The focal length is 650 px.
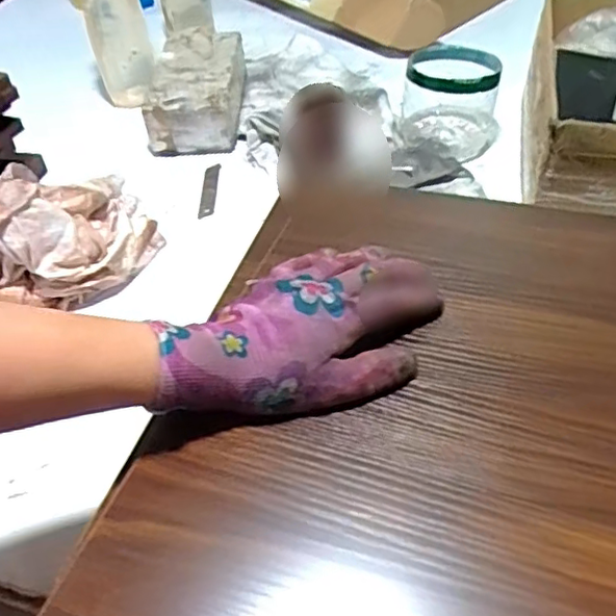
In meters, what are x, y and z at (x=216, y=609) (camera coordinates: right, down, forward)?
(-0.042, 0.139, 0.299)

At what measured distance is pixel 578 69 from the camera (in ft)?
2.25

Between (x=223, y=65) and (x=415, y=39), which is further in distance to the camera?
(x=415, y=39)

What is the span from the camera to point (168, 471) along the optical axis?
349 millimetres

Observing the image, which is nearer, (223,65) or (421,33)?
(223,65)

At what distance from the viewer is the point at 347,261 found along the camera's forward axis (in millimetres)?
424

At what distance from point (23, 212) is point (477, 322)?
1.275ft

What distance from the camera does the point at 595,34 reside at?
71.4cm

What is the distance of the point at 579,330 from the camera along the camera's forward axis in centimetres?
40.6

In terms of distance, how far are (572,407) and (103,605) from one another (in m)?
0.27

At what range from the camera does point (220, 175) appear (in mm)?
773

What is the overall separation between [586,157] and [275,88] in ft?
1.43

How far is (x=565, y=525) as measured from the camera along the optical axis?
31.9 cm

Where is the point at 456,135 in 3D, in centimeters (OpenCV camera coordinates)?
(17.5, -20.3, 76.3)

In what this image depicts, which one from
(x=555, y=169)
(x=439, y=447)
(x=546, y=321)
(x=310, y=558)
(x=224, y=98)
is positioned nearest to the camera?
(x=310, y=558)

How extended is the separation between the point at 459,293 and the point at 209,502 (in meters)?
0.21

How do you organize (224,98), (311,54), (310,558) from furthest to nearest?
1. (311,54)
2. (224,98)
3. (310,558)

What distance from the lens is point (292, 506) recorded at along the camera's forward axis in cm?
33.2

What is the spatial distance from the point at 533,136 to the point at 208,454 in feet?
1.52

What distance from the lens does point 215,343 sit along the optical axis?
352 mm

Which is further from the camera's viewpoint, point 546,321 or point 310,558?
point 546,321

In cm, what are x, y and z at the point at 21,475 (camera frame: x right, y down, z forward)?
(-21.1, 12.3, 47.6)

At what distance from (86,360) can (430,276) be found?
0.23 meters
